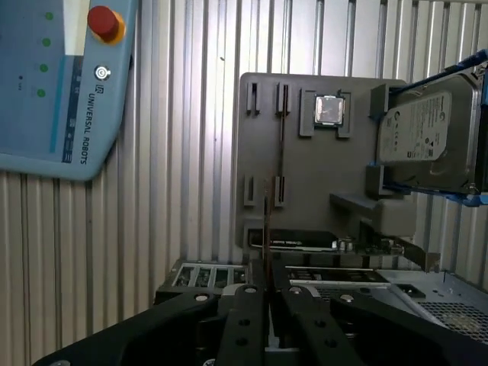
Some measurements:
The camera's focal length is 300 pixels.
Out of the small square silver chip and the blue bracket, closest to the camera is the blue bracket.
The blue bracket @ (473, 60) and the small square silver chip @ (329, 110) are 14.6 centimetres apart.
A gripper closing on the small square silver chip needs an opening of about 3.4 centimetres.
The distance between the lens and the blue-white control pendant is 33.2 centimetres.
